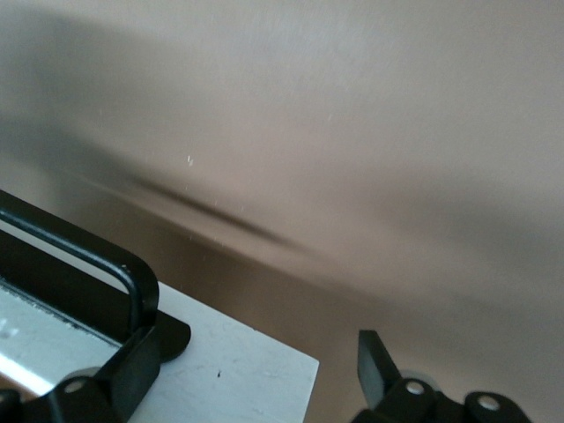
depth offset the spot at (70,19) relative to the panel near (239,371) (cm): 12.8
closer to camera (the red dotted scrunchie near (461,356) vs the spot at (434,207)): No red dotted scrunchie visible
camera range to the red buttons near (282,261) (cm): Red buttons not visible
